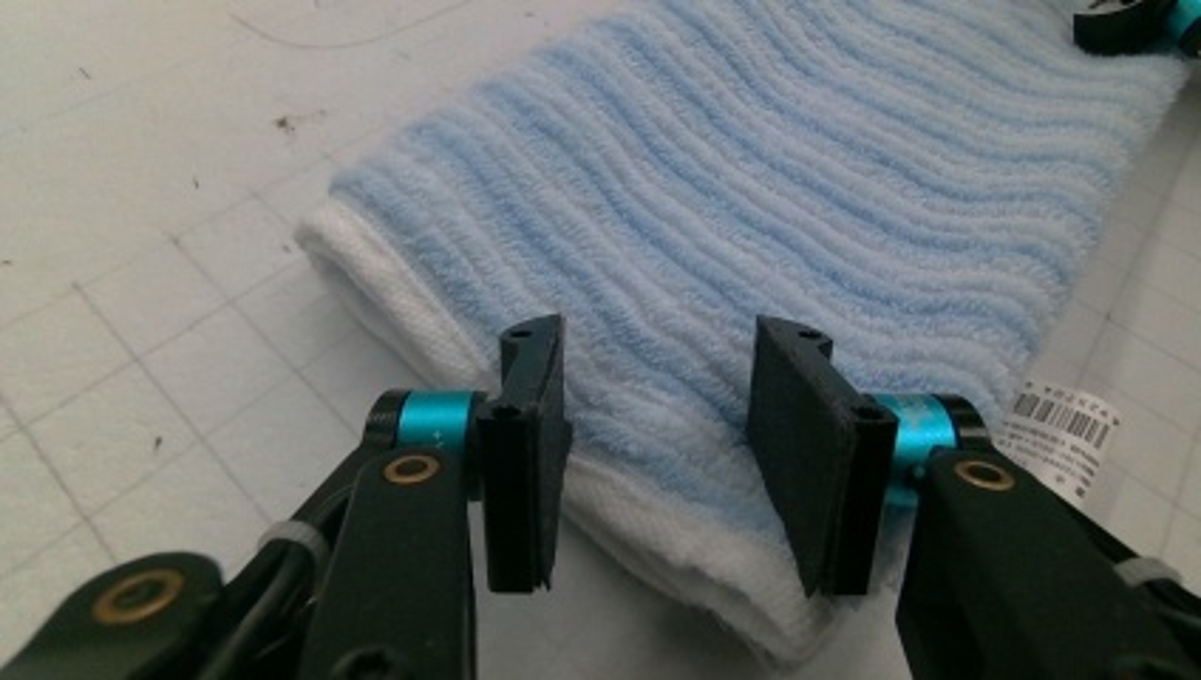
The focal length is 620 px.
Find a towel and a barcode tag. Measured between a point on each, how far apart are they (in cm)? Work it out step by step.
Towel: at (794, 171), depth ≈ 14.8 cm
Barcode tag: at (1066, 417), depth ≈ 13.1 cm
Gap in the image plane ≈ 7.8 cm
Depth gap = 14.8 - 13.1 = 1.7 cm
Total distance = √(gap in the image plane² + depth gap²) = √(7.8² + 1.7²) = 8.0 cm
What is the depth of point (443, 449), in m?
0.07
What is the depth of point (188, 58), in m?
0.17
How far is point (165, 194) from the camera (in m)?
0.14
